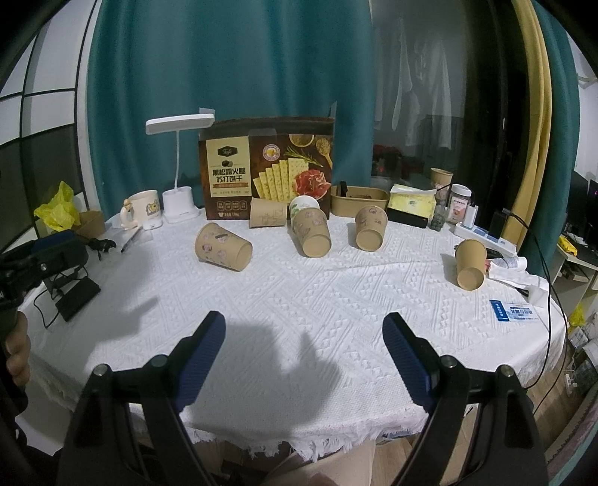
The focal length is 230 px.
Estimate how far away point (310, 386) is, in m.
0.213
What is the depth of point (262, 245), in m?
0.470
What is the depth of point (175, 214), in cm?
58.2
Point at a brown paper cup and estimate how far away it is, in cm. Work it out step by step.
Position in the image: (221, 247)
Edge pixels: (215, 263), (232, 232)
Apparent size = √((232 − 215)² + (263 − 232)²) = 35 px
True size ≈ 6.0 cm
Depth = focal length × true size ÷ apparent size = 230 × 6.0 ÷ 35 = 39.4 cm
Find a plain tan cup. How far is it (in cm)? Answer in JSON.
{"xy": [370, 220], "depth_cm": 44.2}
